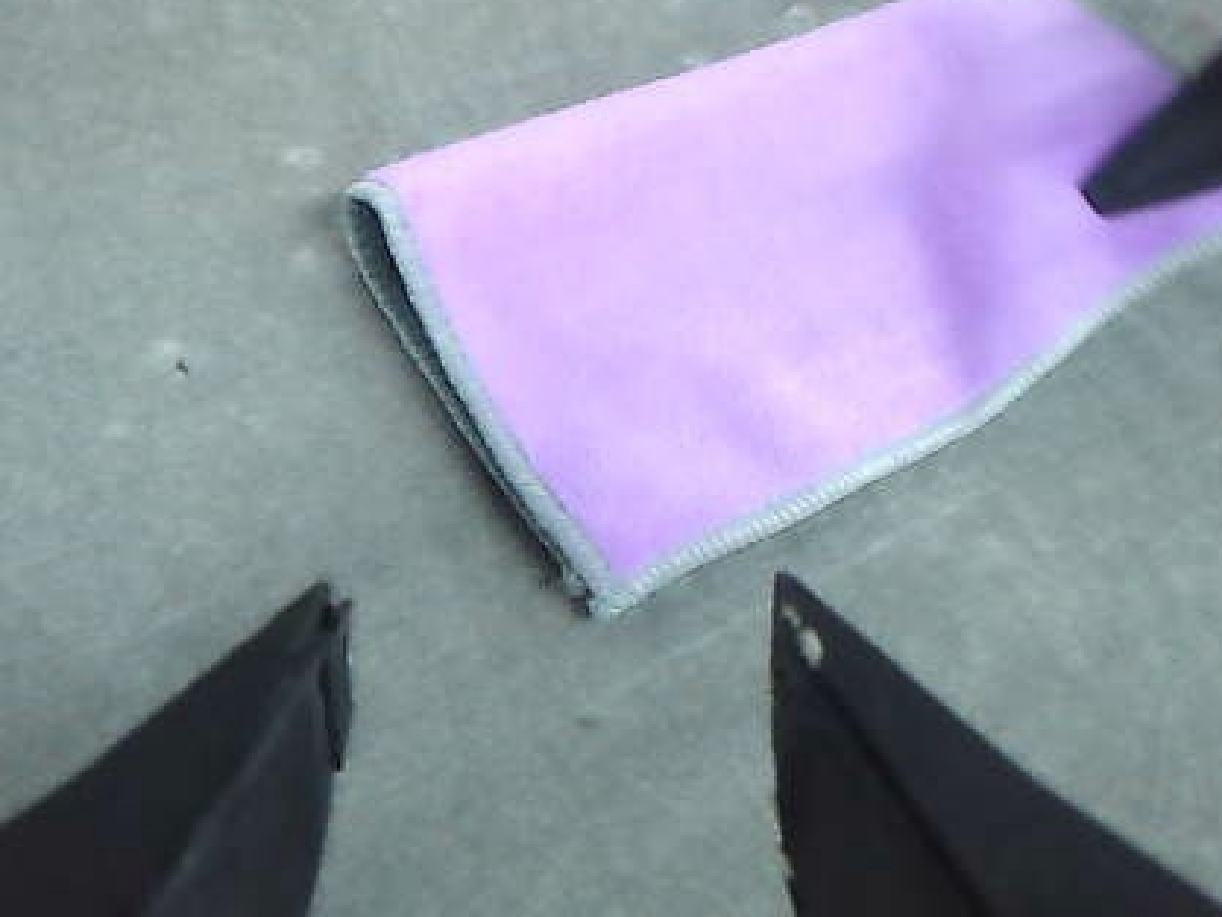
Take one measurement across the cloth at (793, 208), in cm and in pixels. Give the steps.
True size ~ 12.7 cm
Opposite edges: (719, 64), (920, 454)
Apparent size = sqrt((920 - 719)**2 + (454 - 64)**2) = 439 px
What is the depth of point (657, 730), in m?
0.29
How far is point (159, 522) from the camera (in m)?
0.29
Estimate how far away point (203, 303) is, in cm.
32.3
